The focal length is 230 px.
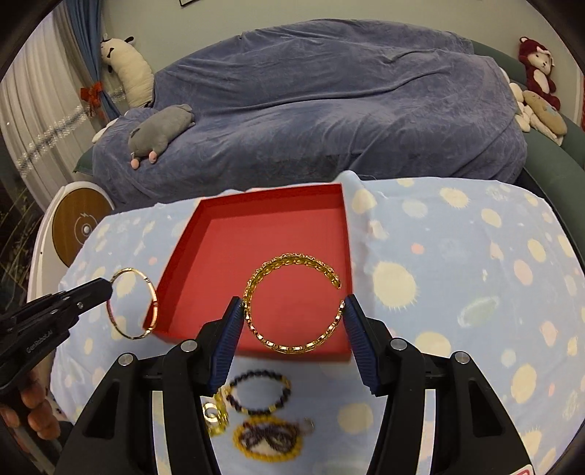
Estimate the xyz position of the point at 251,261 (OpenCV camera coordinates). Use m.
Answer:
(-0.060, 0.022, 0.319)

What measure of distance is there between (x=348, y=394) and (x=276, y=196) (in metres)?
0.291

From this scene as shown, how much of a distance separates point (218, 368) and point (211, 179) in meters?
0.931

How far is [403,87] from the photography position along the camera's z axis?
81.4cm

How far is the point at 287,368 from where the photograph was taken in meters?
0.215

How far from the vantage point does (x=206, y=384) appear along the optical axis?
0.183ft

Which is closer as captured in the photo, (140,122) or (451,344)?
(451,344)

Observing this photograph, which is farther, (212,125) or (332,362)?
(212,125)

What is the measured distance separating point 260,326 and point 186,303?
12.1 centimetres

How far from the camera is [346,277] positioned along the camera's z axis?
0.893 ft

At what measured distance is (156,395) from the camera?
0.200 meters

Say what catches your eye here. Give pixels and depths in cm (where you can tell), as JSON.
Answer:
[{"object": "wide gold chain cuff", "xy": [278, 265]}, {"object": "red box", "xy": [190, 234], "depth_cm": 33.5}]

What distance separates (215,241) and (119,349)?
0.816ft

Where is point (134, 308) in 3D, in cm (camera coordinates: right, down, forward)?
(-26.2, 10.4, 29.6)

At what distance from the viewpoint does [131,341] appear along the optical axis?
0.257 metres

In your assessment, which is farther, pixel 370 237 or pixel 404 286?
pixel 370 237

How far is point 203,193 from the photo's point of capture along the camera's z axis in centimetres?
93.3

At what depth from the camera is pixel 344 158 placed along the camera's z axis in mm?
772
